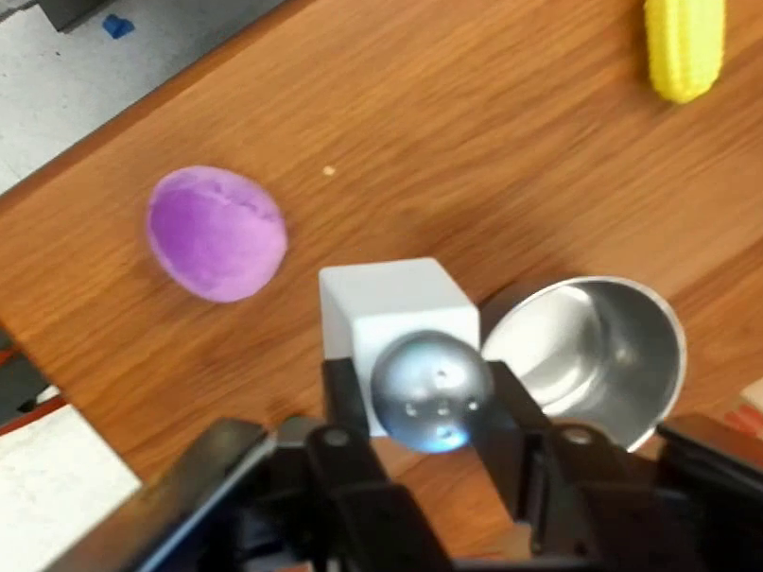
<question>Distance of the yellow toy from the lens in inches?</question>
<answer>Approximately 13.2 inches.</answer>
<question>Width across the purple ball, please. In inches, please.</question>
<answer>Approximately 2.6 inches.</answer>
